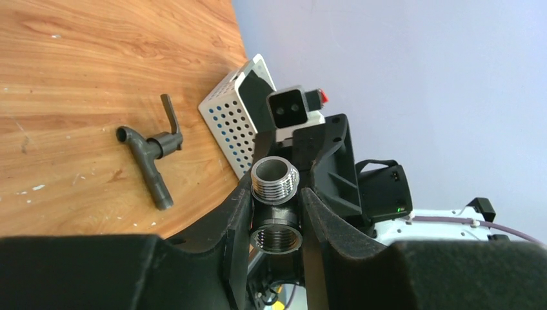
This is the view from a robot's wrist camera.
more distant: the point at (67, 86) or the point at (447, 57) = The point at (447, 57)
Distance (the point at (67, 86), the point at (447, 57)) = 77.6 centimeters
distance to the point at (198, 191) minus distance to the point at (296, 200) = 29.0 centimeters
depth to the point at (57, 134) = 25.1 centimeters
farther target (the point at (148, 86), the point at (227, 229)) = The point at (148, 86)
